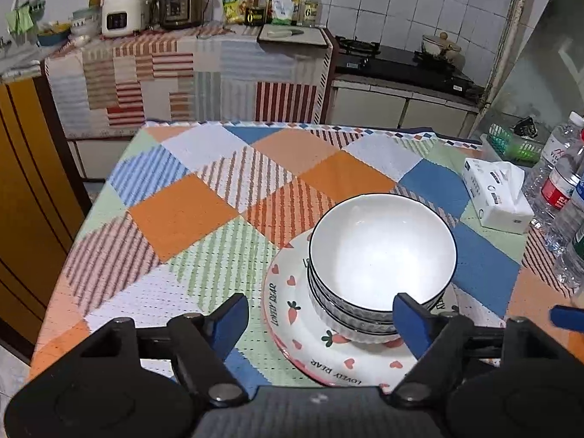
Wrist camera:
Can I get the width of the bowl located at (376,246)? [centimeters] Approximately 12 cm
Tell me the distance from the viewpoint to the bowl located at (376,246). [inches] Approximately 11 in
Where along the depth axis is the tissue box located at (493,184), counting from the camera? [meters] Approximately 0.47 m
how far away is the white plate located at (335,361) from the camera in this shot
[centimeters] Approximately 27 cm
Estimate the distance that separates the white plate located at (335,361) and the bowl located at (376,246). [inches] Approximately 4 in
